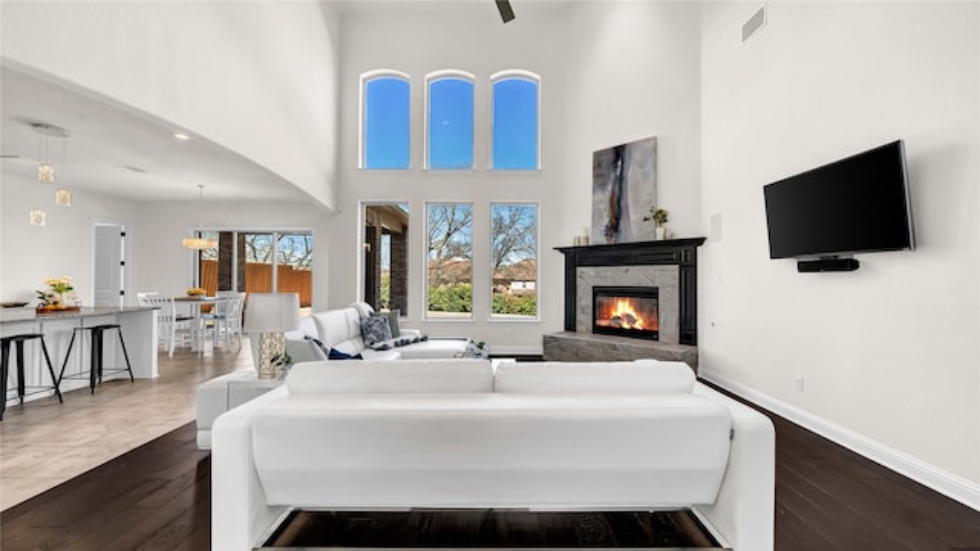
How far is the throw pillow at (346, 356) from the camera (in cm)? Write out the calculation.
Edge pixels: (327, 354), (361, 354)
Actual size ≈ 25.2 cm
Size in the image = 361 - 327 = 34 px
Focal length ≈ 470 px
Distance = focal length · actual size / size in the image = 470 · 25.2 / 34 = 348.4 cm
